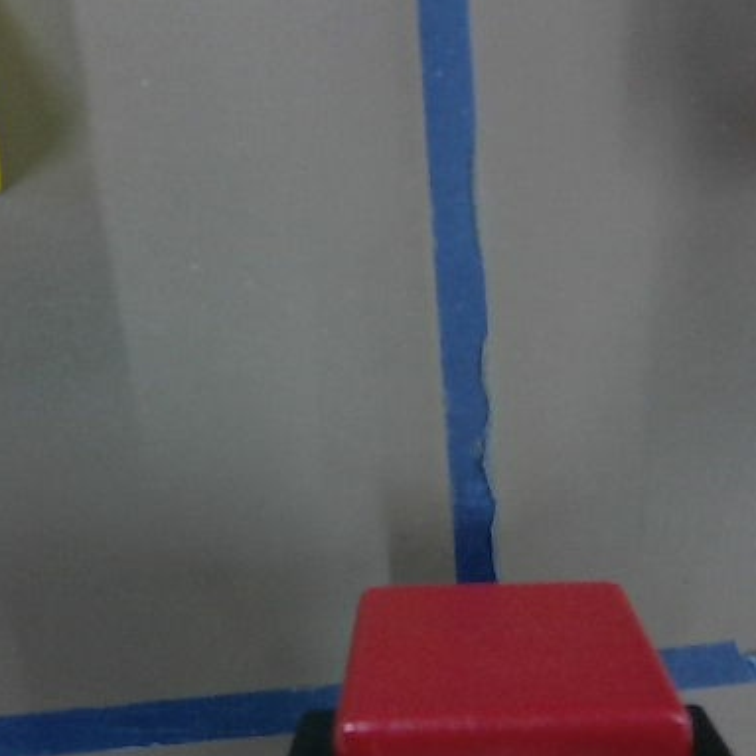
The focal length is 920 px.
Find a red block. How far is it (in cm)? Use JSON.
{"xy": [512, 737], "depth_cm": 12.8}
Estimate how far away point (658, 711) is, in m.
0.13
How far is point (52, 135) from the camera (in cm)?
17.3
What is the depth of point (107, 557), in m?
0.19
